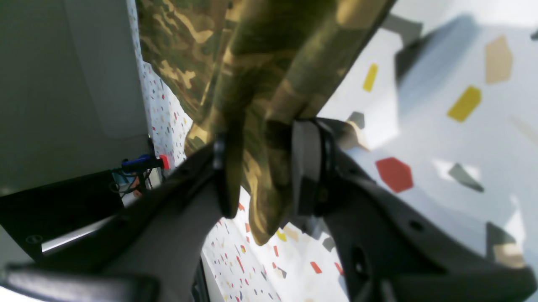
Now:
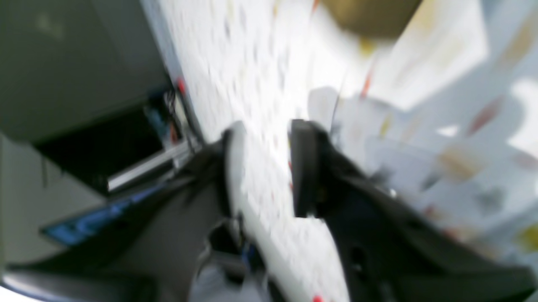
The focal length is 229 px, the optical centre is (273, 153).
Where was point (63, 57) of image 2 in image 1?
out of view
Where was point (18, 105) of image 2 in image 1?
out of view
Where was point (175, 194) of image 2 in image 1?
on the gripper
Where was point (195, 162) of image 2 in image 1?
on the gripper
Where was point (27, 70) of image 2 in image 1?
out of view
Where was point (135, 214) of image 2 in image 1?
on the gripper
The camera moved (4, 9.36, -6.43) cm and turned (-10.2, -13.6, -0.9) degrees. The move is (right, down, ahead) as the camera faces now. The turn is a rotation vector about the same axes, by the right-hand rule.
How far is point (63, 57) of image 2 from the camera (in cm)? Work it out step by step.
In image 1: out of view, so can't triangulate
Depth ≈ 53.1 cm
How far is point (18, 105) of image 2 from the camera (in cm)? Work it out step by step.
In image 1: out of view, so can't triangulate
Depth ≈ 53.4 cm
